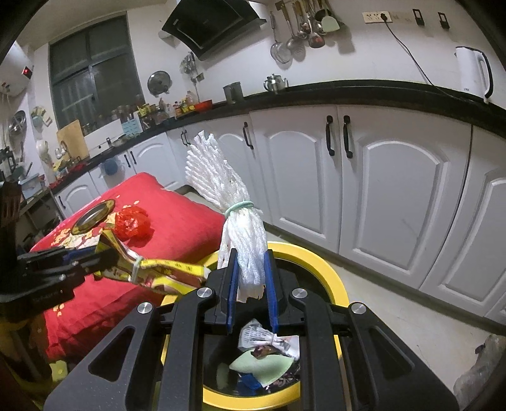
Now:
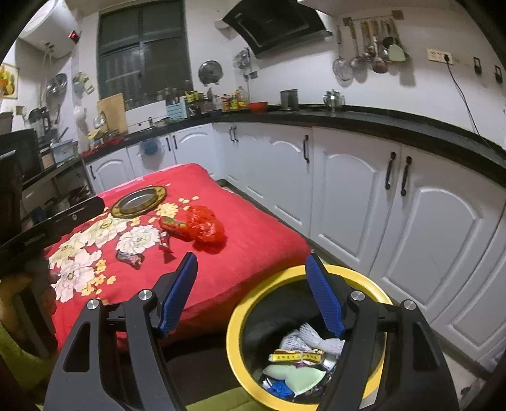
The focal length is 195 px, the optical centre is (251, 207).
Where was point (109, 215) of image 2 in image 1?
[70, 234]
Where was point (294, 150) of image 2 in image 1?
[238, 140]
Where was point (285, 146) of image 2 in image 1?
[229, 138]
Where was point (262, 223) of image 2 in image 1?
[187, 212]
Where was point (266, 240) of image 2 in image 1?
[187, 226]
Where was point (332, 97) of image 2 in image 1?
[273, 81]
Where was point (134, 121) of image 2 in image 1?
[93, 144]
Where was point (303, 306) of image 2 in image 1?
hidden
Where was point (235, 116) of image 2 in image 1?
[185, 120]
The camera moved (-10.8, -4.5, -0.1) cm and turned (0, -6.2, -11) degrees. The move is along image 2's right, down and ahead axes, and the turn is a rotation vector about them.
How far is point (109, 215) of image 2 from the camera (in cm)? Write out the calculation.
In image 1: (70, 234)
Lens distortion: too large to triangulate
Estimated depth ≈ 47.3 cm
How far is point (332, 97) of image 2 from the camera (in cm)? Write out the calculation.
In image 1: (273, 81)
Lens distortion: too large to triangulate
Estimated depth ≈ 97.0 cm
